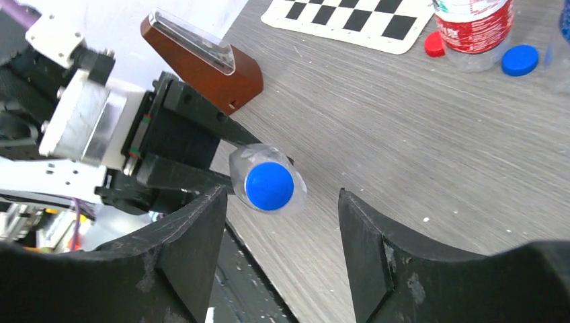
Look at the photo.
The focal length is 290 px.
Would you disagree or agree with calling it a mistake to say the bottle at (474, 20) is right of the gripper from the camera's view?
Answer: disagree
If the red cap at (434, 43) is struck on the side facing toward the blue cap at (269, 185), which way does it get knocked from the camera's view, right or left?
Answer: right
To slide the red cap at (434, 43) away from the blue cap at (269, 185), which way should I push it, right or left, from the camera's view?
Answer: right
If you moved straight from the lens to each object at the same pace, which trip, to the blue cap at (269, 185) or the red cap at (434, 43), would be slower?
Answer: the red cap
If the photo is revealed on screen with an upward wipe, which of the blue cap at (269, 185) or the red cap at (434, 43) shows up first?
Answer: the blue cap
